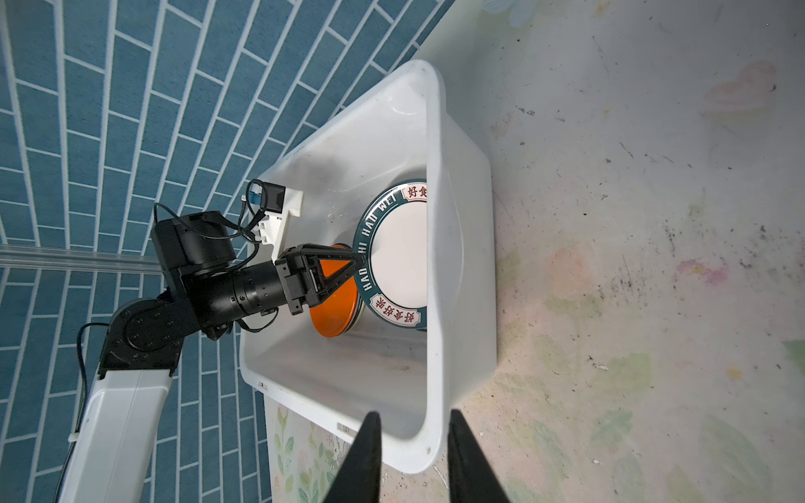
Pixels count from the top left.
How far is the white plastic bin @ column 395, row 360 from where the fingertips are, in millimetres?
341
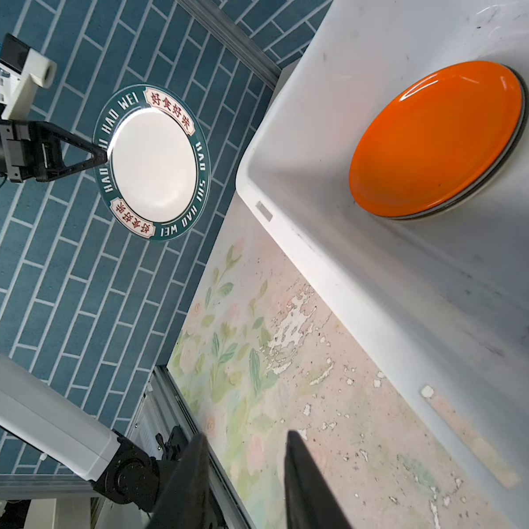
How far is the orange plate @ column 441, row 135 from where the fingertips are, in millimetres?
323
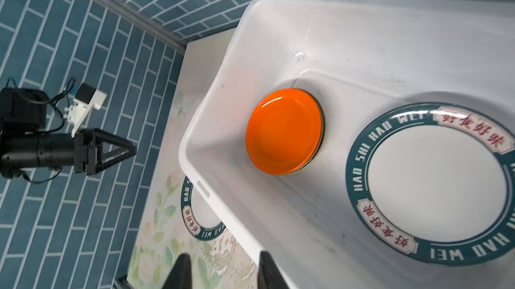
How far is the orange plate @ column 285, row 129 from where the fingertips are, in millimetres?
385
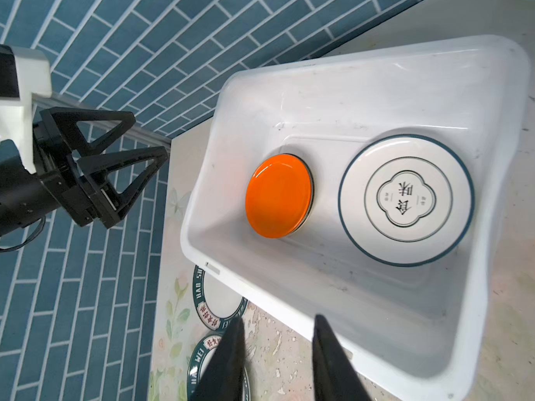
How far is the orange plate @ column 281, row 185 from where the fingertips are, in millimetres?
407
